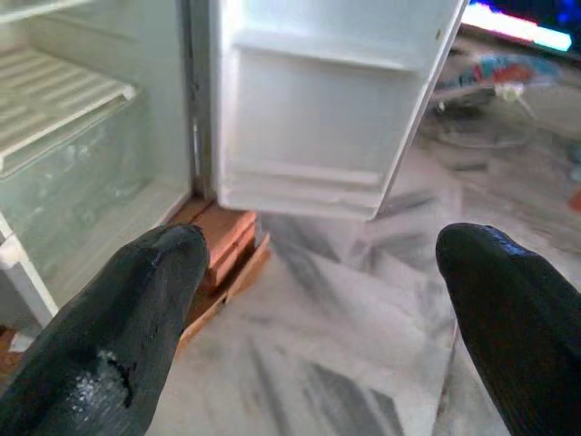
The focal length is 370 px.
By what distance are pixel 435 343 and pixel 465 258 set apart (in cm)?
96.6

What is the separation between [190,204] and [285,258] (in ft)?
1.076

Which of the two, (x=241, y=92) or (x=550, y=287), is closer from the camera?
(x=550, y=287)

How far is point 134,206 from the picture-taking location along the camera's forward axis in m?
0.806

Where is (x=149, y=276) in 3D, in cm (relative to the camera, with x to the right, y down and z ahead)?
(-2.6, 1.1, 6.8)

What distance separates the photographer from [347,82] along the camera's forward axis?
60.5cm

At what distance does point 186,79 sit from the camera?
0.676m

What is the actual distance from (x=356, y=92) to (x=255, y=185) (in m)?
0.306

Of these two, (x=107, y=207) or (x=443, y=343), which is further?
(x=443, y=343)

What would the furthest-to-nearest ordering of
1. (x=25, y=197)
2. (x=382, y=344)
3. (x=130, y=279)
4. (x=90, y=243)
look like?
(x=382, y=344) → (x=90, y=243) → (x=25, y=197) → (x=130, y=279)

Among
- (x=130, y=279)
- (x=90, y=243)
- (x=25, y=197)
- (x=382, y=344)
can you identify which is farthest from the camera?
(x=382, y=344)

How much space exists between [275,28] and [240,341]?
671 millimetres

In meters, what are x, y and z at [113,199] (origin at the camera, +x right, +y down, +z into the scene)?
(-0.364, -0.031, 0.754)

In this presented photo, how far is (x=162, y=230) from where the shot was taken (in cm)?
8.9

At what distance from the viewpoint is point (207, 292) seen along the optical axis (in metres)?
0.894

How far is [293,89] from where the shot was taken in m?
0.637

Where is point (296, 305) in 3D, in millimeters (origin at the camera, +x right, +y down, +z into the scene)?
(15, 237, 960)

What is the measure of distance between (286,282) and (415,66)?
638mm

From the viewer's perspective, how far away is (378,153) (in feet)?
2.254

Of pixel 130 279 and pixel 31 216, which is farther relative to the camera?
pixel 31 216

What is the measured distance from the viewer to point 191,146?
2.567 feet

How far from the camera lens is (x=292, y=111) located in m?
0.666

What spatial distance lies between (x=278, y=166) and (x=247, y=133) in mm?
92
